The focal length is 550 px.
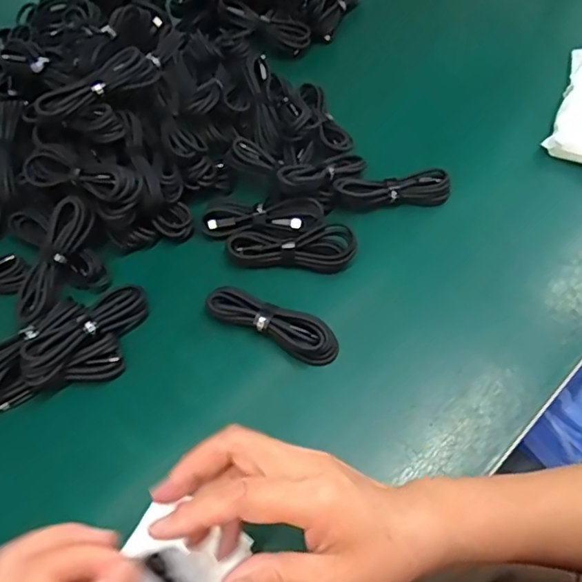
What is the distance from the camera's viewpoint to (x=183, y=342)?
0.46 metres

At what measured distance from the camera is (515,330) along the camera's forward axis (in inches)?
18.20

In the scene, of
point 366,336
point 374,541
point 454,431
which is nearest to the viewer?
point 374,541

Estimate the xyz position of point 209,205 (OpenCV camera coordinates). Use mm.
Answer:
(-76, -80, 517)

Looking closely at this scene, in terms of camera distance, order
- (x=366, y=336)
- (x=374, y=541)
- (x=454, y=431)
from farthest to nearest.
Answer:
(x=366, y=336) > (x=454, y=431) > (x=374, y=541)

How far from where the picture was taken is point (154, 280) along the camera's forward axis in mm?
493

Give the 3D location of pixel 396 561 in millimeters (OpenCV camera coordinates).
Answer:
(54, 140, 285)

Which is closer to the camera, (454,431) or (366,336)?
(454,431)

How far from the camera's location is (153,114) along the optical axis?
536mm

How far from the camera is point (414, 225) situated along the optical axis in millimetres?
517

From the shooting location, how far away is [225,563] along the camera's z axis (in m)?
0.31

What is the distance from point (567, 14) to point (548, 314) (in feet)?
1.57

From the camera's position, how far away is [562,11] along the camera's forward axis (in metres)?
0.73

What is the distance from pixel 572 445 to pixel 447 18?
2.380 ft

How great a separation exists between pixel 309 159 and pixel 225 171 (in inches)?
3.37

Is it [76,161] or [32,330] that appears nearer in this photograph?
[32,330]

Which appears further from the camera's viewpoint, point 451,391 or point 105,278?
point 105,278

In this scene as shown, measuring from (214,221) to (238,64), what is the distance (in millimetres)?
181

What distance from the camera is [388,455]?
0.41 metres

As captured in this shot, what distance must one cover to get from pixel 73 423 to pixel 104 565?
180 mm

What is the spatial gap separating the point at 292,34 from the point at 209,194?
0.809 feet

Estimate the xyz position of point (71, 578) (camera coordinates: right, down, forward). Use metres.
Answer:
(-0.101, 0.133, 0.255)

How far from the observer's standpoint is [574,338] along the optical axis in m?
0.46
